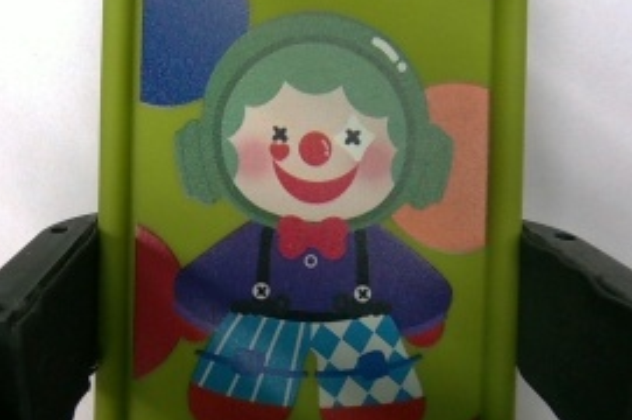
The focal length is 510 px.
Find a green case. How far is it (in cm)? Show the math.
Pixel: (311, 106)
Edge pixels: (101, 202), (519, 207)
Span in pixels = √((519 - 101)² + (207 - 202)²) = 418 px
True span ≈ 5.8 cm
Distance from the camera = focal length · true span / span in pixels = 510 · 5.8 / 418 = 7.1 cm
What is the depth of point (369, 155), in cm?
7.1
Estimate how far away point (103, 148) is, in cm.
7.2
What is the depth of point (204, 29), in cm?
7.1
